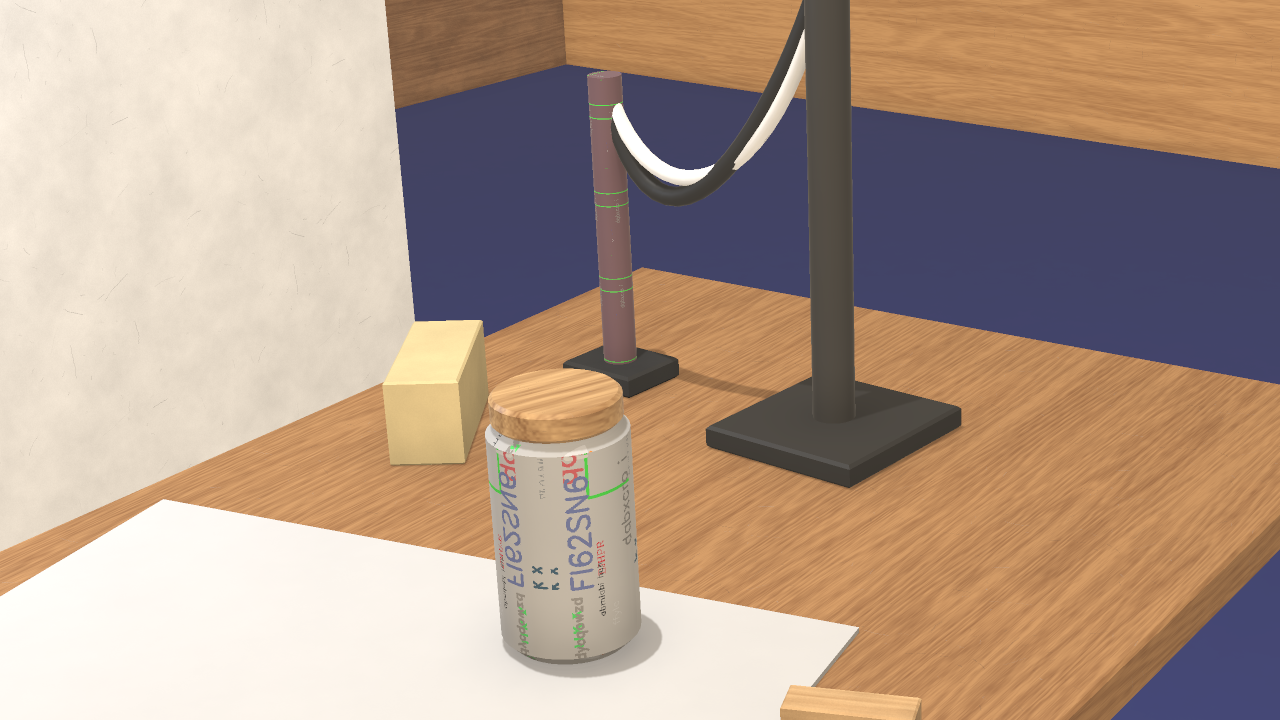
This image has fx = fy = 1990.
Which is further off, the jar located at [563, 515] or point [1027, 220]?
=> Point [1027, 220] is the farther one.
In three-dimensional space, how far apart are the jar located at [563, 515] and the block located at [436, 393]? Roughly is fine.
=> I get 0.3 meters.
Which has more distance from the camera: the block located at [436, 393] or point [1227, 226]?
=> It's point [1227, 226].
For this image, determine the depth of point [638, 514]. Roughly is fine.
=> About 1.2 meters from the camera.
